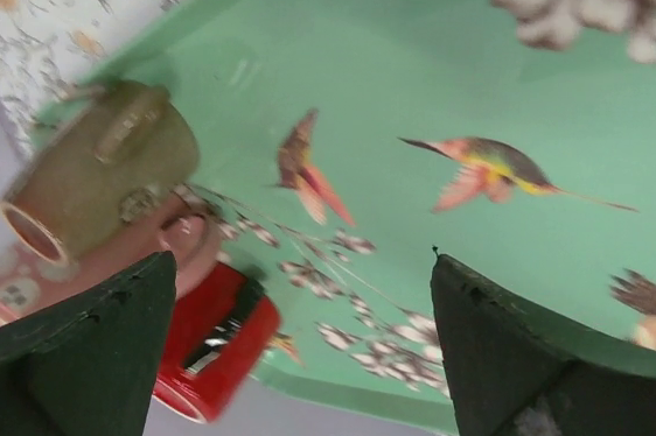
[INFO] depth reading for the green tray at x=579, y=49: 14.5 cm
[INFO] the green tray at x=579, y=49 sideways correction: right 8.1 cm
